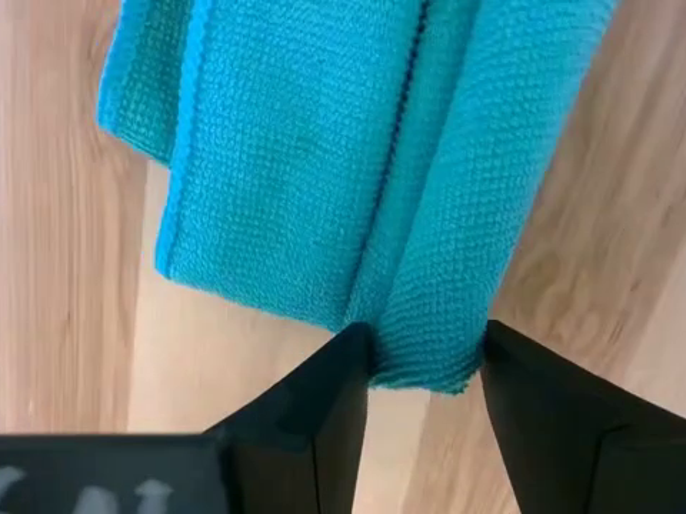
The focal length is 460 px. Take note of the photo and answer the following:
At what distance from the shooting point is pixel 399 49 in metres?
0.094

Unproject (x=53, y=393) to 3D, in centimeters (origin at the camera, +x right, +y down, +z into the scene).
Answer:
(-9.1, 4.3, 15.2)

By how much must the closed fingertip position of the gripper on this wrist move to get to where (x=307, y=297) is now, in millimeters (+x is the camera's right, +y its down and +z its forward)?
(-26, -11, 1)

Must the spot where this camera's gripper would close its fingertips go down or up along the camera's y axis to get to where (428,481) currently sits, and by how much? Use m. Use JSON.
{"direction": "down", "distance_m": 0.048}

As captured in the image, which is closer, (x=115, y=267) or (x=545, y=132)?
(x=545, y=132)

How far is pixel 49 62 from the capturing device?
12.1 cm

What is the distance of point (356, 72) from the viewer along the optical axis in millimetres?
96

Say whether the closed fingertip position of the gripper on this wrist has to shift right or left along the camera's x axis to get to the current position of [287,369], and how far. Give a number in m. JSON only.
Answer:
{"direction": "left", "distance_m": 0.034}

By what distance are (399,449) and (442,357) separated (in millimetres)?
55

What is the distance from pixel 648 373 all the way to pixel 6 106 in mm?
183

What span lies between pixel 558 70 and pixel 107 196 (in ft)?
0.374

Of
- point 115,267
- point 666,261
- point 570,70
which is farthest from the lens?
point 115,267

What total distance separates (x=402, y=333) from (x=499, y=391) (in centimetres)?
2.3

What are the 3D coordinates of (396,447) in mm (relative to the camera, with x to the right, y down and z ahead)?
(16, 57, 135)

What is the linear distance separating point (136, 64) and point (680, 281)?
0.445 ft

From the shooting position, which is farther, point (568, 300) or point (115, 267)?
point (115, 267)

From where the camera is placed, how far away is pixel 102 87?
105mm

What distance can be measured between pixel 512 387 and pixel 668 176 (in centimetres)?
6.5

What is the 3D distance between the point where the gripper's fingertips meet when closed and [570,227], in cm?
4.6

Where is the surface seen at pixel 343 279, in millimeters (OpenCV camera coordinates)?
(0, 5, 108)

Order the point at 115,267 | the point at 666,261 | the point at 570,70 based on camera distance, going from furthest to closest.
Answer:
1. the point at 115,267
2. the point at 666,261
3. the point at 570,70

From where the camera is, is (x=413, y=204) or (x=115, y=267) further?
(x=115, y=267)

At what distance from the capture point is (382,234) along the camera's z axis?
0.337 ft

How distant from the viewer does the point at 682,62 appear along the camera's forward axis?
0.312ft

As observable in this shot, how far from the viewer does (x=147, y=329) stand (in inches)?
5.46

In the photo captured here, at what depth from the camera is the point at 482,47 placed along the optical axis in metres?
0.084

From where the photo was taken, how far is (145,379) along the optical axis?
0.473 feet
